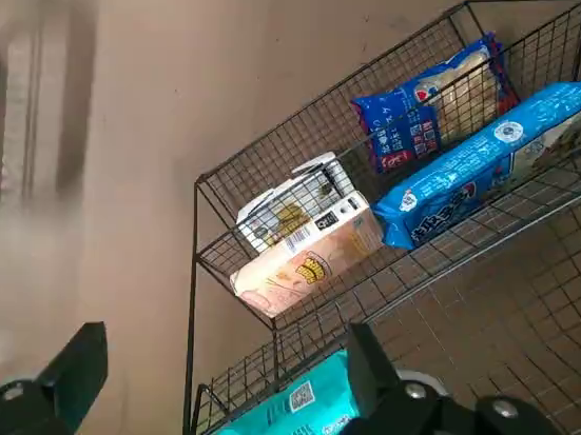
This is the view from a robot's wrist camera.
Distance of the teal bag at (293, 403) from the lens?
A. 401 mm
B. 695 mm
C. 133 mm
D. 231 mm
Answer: D.
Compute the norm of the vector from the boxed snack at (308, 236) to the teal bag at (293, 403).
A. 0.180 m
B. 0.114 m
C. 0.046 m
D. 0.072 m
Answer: A.
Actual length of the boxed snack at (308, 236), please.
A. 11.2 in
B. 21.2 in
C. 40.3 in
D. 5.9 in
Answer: D.
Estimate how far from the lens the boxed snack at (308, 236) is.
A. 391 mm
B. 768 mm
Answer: A.
